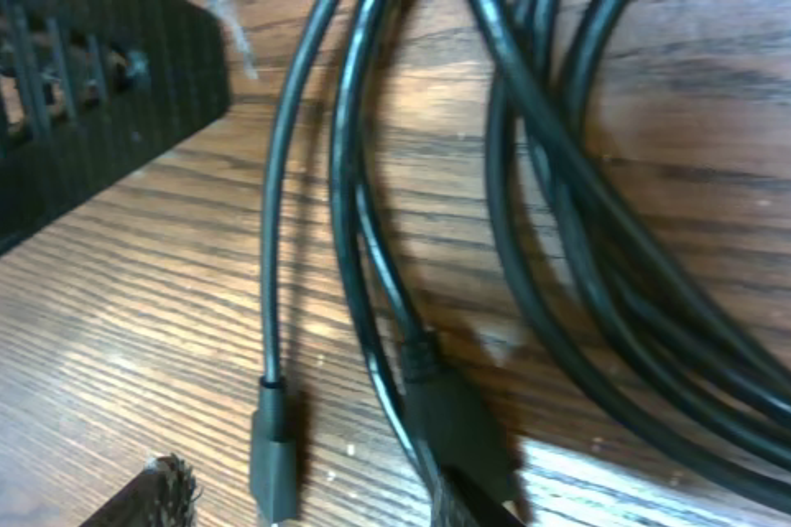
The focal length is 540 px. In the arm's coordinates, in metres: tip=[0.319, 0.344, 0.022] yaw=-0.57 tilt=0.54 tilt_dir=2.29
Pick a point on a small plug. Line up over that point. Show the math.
Small plug: pixel (273, 443)
Spot straight below the gripper: (385, 416)
Offset right in the picture ≈ -0.025 m
Offset up in the picture ≈ -0.010 m
Picture right, in the arm's axes = (cos(yaw), sin(yaw)) = (cos(-0.57), sin(-0.57)) = (0.842, -0.540)
Picture up, in the arm's axes = (-sin(yaw), cos(yaw)) = (0.540, 0.842)
Move = offset right · picture right + offset up · picture up = -0.025 · (0.842, -0.540) + (-0.010) · (0.540, 0.842) = (-0.026, 0.005) m
Goal = tip + move = (0.319, 0.344) + (-0.026, 0.005) = (0.293, 0.349) m
Length of the move = √((-0.026)² + 0.005²) = 0.026 m
Lined up before moving (within 0.02 m)? 0.026 ≥ 0.02, so no
